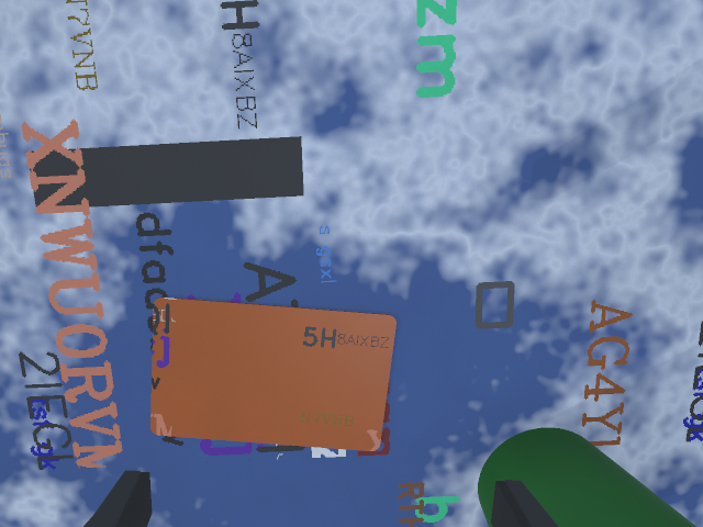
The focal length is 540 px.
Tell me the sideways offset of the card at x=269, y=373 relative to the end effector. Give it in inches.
0.6 left
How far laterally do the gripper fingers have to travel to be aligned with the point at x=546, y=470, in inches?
3.0 right
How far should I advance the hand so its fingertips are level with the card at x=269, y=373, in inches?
2.6
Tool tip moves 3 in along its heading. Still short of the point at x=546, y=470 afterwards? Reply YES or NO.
NO.
